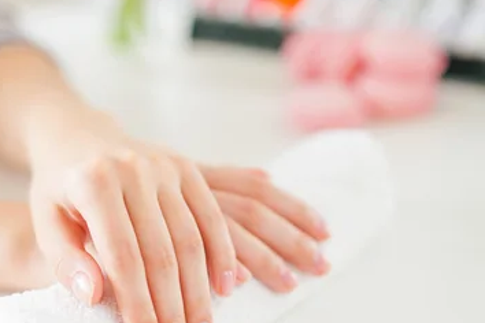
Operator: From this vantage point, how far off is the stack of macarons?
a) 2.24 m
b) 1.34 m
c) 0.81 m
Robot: b)
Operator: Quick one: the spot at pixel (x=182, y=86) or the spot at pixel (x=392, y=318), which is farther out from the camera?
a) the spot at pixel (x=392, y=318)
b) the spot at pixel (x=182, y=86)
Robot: b)
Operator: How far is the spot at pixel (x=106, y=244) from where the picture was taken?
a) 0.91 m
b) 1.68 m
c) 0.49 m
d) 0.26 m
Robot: a)
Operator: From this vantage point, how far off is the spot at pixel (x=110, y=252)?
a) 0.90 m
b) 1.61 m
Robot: a)
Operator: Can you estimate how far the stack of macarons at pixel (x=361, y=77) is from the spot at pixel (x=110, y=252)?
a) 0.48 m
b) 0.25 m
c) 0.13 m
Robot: a)
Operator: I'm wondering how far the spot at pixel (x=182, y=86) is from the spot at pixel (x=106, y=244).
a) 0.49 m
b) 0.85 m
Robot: a)
